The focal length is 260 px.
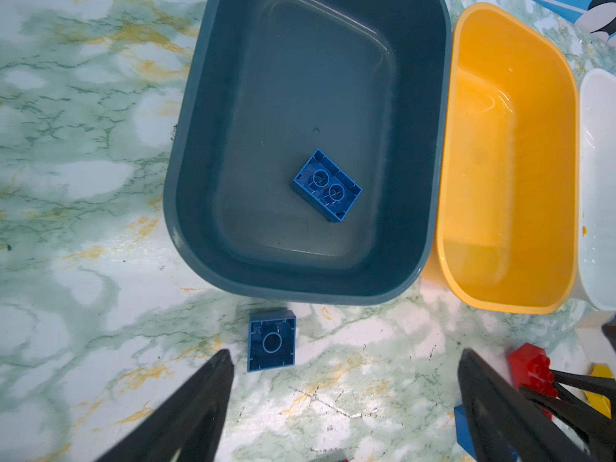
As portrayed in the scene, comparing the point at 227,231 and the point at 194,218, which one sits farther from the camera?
the point at 227,231

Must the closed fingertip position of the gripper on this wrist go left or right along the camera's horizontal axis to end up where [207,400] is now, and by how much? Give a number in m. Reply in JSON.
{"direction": "left", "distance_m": 0.043}

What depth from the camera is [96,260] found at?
190mm

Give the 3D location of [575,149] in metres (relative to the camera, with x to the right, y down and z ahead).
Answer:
(0.260, -0.073, 0.213)

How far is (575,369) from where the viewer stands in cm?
29.3

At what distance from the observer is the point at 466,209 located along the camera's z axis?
25.5 centimetres

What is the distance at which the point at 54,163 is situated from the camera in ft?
0.609

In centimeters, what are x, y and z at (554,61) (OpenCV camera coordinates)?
(24.7, -15.9, 21.8)

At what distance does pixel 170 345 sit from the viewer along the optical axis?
0.649 feet

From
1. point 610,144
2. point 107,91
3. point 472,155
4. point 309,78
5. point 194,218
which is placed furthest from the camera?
point 610,144

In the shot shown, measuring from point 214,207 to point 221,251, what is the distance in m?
0.031

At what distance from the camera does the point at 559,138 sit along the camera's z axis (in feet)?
0.746

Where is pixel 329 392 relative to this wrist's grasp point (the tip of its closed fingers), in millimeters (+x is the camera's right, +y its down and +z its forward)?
(7, 80, 126)

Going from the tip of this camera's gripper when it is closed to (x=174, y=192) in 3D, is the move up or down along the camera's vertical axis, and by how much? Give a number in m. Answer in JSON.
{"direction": "up", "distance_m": 0.064}

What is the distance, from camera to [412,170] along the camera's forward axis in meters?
0.198

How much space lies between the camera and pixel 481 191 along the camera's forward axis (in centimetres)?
26.0

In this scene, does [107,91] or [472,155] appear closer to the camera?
[107,91]

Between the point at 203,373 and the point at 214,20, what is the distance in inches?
6.26

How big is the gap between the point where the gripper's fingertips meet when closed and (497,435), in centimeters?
5.0

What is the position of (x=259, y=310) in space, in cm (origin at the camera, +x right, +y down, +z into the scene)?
(-3.5, 5.7, 21.2)

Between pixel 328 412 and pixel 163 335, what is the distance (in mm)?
139

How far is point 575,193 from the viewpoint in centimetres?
21.1

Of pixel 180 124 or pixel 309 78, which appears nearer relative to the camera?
pixel 180 124

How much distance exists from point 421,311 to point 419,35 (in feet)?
0.770

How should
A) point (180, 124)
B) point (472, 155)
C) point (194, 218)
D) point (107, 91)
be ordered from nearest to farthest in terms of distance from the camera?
point (180, 124)
point (194, 218)
point (107, 91)
point (472, 155)

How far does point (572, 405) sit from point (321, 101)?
0.329 meters

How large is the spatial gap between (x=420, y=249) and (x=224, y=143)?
161 millimetres
